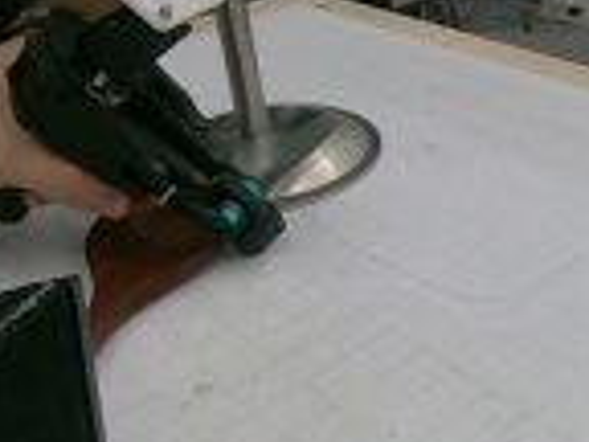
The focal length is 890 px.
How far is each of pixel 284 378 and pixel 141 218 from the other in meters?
0.157

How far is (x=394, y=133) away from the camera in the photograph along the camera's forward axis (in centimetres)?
55.9

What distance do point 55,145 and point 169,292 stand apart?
0.084 metres

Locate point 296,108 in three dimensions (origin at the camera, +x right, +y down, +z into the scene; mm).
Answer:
(3, -72, 586)

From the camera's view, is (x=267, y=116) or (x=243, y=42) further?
(x=267, y=116)

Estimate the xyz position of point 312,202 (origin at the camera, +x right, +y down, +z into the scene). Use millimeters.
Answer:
(12, -10, 493)

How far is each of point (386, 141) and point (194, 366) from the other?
22.6 cm

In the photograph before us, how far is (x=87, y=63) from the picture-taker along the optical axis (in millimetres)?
411

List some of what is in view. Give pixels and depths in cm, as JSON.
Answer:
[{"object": "spoon", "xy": [141, 259], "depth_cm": 45.7}]

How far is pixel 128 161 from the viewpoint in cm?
41.4

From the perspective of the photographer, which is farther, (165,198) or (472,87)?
(472,87)

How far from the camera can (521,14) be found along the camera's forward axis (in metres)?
2.977

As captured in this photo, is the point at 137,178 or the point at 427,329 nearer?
the point at 427,329

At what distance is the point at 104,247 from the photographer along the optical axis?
18.73 inches

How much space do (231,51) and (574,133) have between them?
0.678ft

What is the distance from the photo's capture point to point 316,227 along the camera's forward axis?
0.470m

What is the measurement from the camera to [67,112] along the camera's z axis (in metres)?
0.409

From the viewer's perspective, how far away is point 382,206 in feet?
1.574
